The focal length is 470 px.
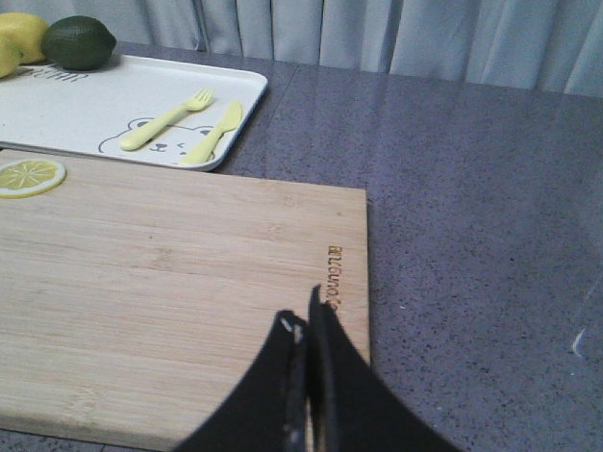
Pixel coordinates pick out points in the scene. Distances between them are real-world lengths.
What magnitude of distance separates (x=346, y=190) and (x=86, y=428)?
0.260 meters

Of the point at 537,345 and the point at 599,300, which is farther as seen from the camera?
the point at 599,300

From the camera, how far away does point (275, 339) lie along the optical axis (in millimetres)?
96

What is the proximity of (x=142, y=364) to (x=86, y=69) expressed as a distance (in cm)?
49.9

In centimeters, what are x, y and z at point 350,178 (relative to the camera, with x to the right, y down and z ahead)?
(4.8, -4.6, 45.9)

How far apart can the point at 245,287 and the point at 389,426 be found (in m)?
0.245

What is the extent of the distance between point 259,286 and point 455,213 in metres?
0.205

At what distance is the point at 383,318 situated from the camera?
316 millimetres

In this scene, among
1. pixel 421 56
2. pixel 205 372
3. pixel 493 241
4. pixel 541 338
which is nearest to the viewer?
pixel 205 372

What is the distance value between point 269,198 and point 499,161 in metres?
0.270

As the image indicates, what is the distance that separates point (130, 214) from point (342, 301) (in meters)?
0.176

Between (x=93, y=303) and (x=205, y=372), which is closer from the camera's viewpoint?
(x=205, y=372)

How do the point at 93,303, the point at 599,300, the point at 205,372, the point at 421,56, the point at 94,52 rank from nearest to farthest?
1. the point at 205,372
2. the point at 93,303
3. the point at 599,300
4. the point at 94,52
5. the point at 421,56

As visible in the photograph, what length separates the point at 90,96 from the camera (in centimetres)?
55.6

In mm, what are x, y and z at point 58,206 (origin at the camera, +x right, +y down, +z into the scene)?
(-185, -15, 361)

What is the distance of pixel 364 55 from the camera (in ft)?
2.324

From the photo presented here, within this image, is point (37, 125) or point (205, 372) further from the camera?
point (37, 125)

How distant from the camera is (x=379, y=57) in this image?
2.302 feet

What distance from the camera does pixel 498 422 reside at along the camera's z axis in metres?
0.262

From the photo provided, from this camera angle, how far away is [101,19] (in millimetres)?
741

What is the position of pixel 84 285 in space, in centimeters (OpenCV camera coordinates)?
(-13.7, 3.7, 30.0)

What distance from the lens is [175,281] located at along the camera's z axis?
0.307 metres

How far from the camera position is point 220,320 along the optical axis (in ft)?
0.932
